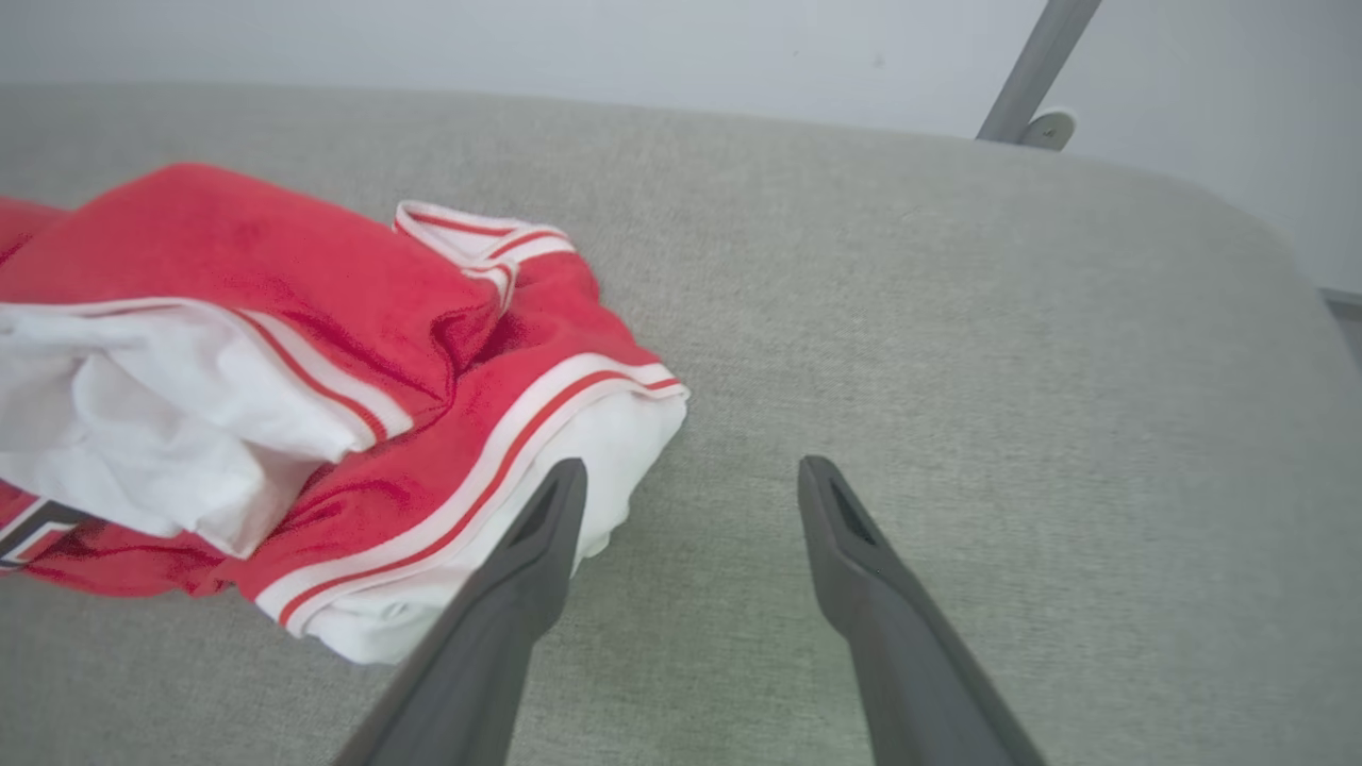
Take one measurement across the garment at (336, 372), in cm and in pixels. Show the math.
Physical span ≈ 12.1 cm
Opposite edges: (293, 633), (362, 218)
Span in the image = √((362 − 293)² + (633 − 218)²) = 421 px
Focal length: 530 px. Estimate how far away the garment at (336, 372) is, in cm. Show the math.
Depth = focal length × physical span / span in the image = 530 × 12.1 / 421 = 15.2 cm
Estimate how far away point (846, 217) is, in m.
0.249
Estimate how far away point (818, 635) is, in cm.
16.6
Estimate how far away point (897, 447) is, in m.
0.193
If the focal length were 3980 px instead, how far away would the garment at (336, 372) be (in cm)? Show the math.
Depth = focal length × physical span / span in the image = 3980 × 12.1 / 421 = 114.4 cm
